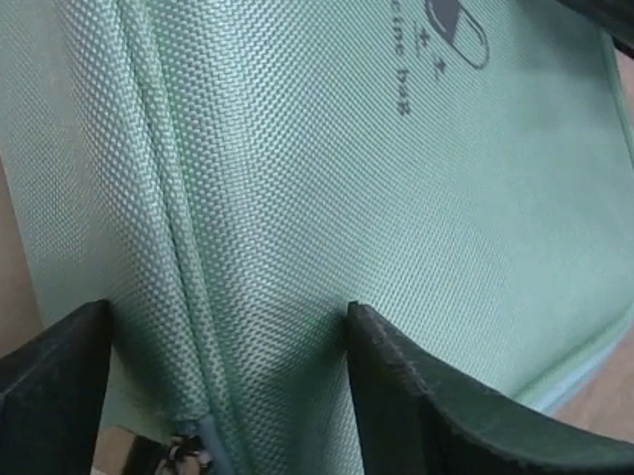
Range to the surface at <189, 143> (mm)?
It's roughly 121mm from the lens.
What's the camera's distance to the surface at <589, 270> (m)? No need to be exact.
Maybe 0.24m.
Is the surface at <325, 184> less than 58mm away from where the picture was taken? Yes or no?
No
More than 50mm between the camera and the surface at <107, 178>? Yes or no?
Yes
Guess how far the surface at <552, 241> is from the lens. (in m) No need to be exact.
I'd say 0.22m.
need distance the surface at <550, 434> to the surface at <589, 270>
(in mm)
~186mm
